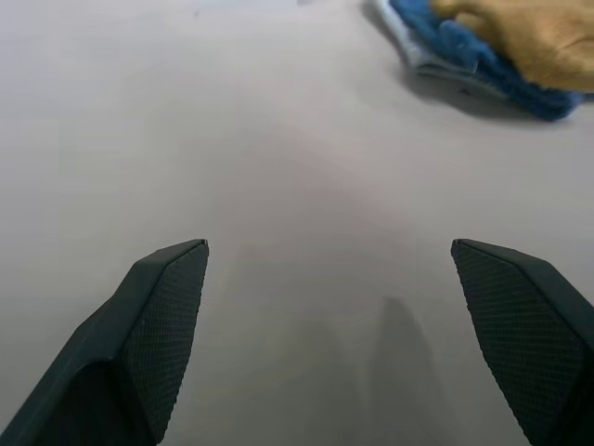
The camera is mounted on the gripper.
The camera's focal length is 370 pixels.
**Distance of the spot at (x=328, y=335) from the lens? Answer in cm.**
11.1 cm.

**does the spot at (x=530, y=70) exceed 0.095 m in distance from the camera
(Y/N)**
Y.

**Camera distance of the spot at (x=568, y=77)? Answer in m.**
0.176 m.

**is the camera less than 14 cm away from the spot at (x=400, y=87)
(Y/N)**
N.

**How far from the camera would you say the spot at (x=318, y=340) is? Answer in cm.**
10.9 cm.

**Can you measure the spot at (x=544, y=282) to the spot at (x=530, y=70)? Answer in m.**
0.161 m.

